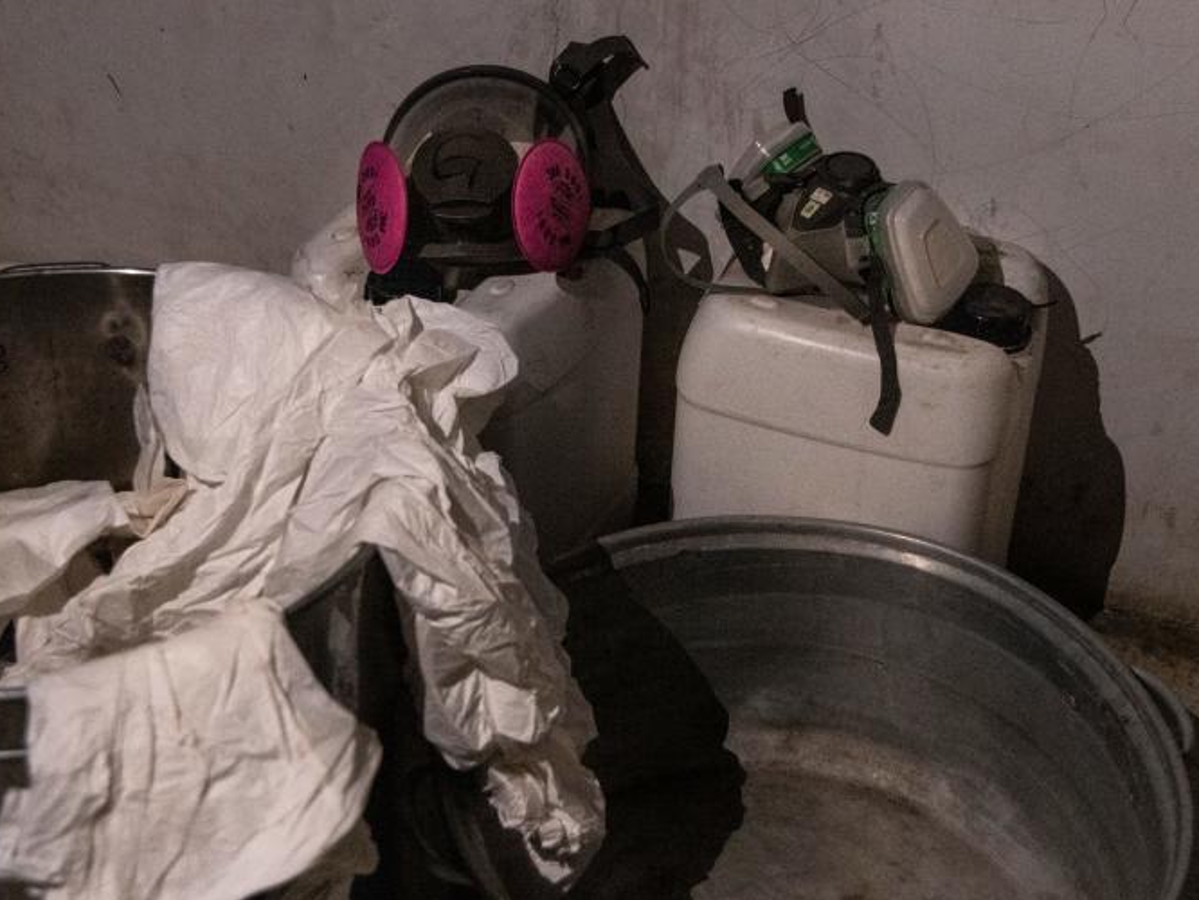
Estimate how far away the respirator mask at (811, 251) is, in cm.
146.7
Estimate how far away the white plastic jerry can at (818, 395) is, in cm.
148.2
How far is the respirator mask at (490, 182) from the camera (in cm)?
149.0
